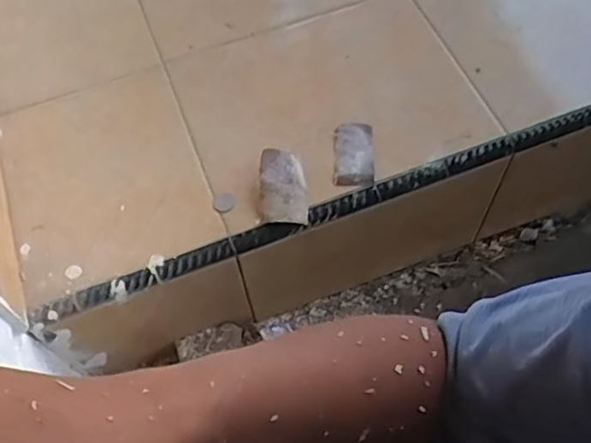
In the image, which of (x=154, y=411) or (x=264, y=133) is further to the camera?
(x=264, y=133)

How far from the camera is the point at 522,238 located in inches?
42.22

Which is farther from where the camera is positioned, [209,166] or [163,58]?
[163,58]

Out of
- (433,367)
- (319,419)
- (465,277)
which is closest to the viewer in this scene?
(319,419)

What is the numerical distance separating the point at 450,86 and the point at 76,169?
0.557 m

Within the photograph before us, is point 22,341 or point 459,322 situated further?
point 22,341

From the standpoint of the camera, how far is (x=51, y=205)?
0.817 meters

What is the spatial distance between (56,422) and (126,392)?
26mm

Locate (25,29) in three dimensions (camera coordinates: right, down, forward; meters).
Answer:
(-0.411, -0.292, 0.957)

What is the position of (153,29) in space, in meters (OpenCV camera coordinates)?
(-0.214, -0.289, 0.948)

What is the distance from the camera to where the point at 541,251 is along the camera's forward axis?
1.067 m

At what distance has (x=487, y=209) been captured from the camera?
965 mm

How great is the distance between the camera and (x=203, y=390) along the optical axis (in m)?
0.221

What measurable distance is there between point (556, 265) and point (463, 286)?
0.171 metres

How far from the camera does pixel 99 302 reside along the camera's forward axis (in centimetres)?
75.7

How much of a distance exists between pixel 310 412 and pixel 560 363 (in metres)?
0.122

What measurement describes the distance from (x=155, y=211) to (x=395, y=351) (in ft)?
1.801

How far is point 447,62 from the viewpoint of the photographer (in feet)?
3.106

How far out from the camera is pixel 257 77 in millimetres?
887

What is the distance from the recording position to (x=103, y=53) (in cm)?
94.0

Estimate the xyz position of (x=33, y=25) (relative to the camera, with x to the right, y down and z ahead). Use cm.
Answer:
(-39.9, -29.9, 95.9)

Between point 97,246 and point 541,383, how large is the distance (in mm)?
614

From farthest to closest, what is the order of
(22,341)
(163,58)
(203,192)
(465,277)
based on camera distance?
(465,277), (163,58), (203,192), (22,341)
